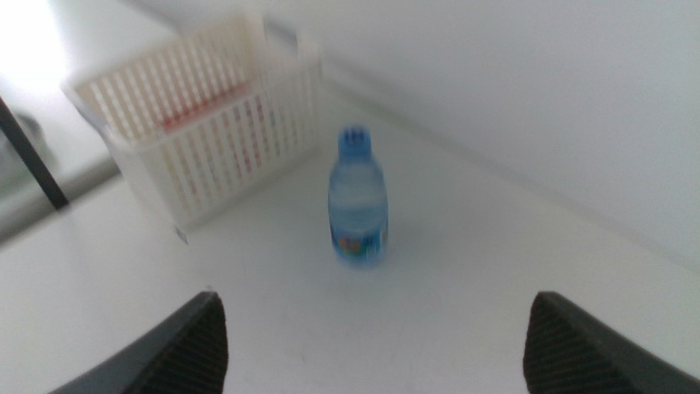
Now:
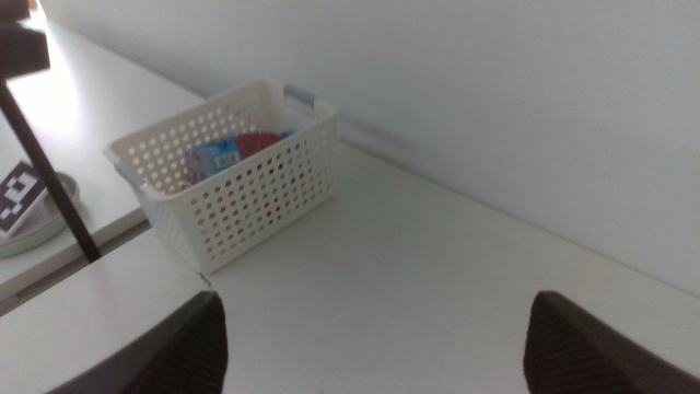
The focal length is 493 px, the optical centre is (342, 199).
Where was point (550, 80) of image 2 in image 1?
[558, 24]
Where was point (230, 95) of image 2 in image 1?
[204, 32]
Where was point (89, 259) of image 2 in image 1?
[55, 207]
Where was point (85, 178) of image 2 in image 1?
[50, 120]
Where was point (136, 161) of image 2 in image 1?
[104, 108]
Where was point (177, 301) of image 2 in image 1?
[152, 258]
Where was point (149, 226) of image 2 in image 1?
[120, 176]
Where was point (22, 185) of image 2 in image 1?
out of view
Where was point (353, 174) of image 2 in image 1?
[339, 121]
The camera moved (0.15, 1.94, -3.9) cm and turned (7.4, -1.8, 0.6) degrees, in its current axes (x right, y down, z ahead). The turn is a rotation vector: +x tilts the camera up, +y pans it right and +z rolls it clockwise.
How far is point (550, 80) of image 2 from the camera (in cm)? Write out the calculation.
Same point in image 1: (558, 24)
Lens distortion: small
Corrected for the turn = (558, 24) rotated by (-7.4, 1.8, -0.6) degrees = (567, 89)
Shift in x = 567 − 550 = 17 px
Pixels from centre = 567 − 342 = 225 px
Depth = (focal length × move right − pixels from centre × move ahead) / shift = (493 × 0.15 − 225 × (-3.9)) / 17 = (73.95 − (-877.5)) / 17 = 951.45 / 17 = 56.0 cm
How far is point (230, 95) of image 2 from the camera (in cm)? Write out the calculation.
Same point in image 1: (204, 32)
Lens distortion: small
Corrected for the turn = (204, 32) rotated by (-7.4, 1.8, -0.6) degrees = (224, 103)
Shift in y = 103 − 95 = 8 px, too small to triangulate
Estimated depth ≈ 74.7 cm
